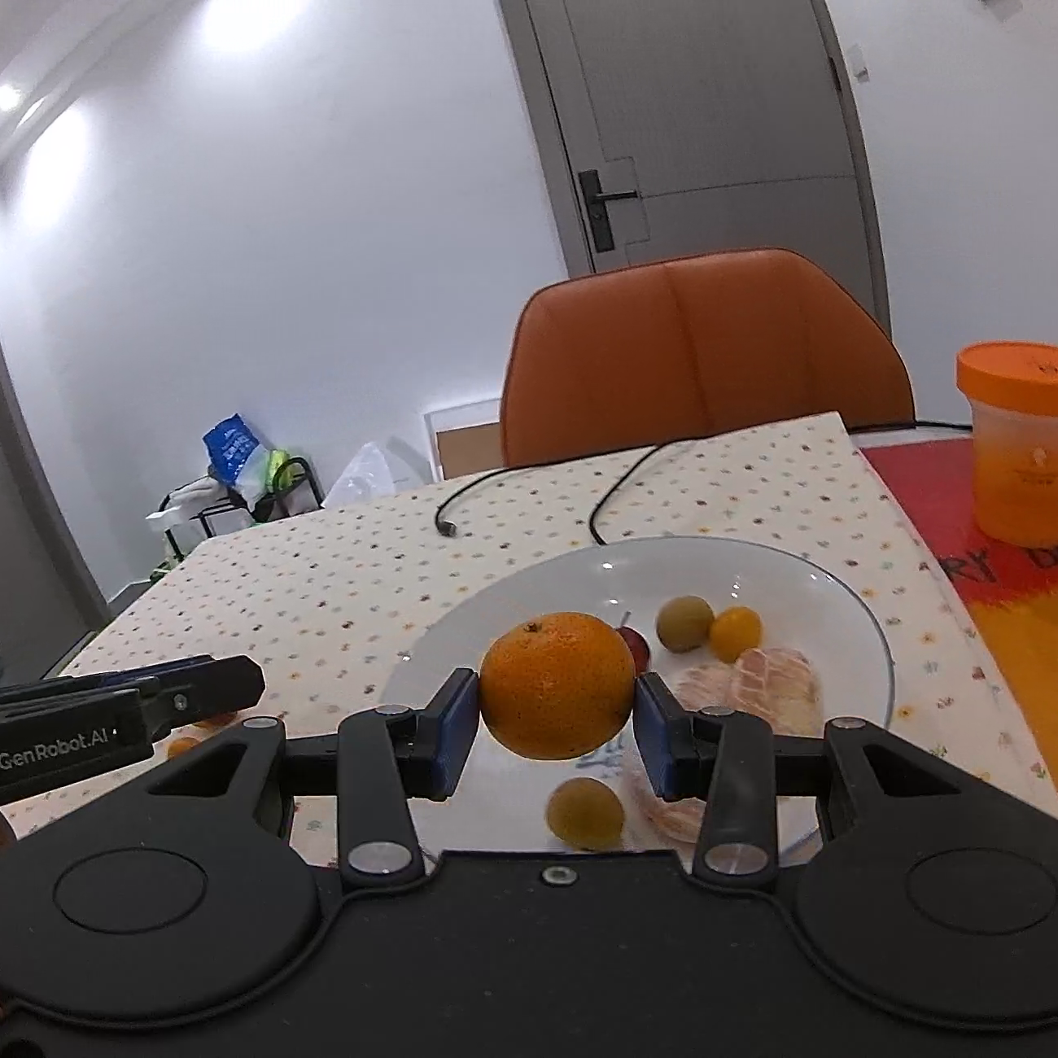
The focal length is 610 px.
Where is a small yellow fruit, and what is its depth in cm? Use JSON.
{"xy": [733, 633], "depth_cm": 26.1}
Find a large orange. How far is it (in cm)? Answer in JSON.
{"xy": [556, 687], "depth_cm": 12.5}
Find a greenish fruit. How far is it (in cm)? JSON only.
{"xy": [684, 622], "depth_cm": 27.5}
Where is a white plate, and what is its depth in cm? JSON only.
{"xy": [825, 594], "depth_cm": 24.7}
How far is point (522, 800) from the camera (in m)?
0.226
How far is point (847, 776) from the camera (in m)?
0.072
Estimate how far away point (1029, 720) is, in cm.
19.1
